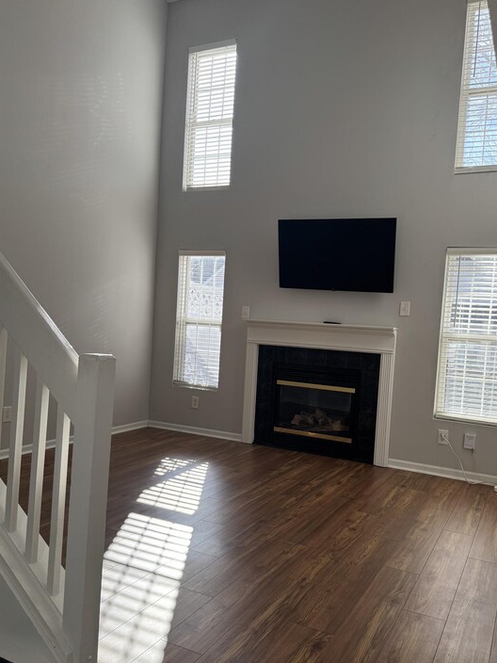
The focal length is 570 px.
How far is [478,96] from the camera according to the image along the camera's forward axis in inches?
190

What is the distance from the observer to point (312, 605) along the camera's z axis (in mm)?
2467

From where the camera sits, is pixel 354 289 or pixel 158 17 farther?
pixel 158 17

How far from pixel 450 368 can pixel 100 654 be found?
12.2 ft

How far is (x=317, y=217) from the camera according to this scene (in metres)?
5.44

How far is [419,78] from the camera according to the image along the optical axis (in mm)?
5021

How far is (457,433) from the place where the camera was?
188 inches

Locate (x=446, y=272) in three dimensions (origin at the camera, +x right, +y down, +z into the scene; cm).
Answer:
(170, -50, 487)

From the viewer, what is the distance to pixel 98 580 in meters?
1.68

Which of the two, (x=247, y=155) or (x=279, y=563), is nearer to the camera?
(x=279, y=563)

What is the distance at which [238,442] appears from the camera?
18.7 feet

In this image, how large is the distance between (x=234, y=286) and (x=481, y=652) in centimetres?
420

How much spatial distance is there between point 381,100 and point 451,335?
7.25 feet

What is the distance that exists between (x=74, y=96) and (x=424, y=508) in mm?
4384

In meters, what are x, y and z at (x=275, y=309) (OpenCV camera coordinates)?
(0.27, -0.22, 5.63)

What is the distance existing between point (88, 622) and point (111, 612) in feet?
2.42

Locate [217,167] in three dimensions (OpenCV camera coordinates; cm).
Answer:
(-32, -172, 601)

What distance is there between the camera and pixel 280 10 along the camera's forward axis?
18.6 feet

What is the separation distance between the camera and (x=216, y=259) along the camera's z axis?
597cm

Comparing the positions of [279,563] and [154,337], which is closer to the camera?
[279,563]

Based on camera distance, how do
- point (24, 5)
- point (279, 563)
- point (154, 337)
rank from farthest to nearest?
1. point (154, 337)
2. point (24, 5)
3. point (279, 563)

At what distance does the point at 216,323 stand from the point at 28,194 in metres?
2.21

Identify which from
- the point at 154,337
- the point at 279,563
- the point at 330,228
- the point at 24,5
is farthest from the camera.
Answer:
the point at 154,337
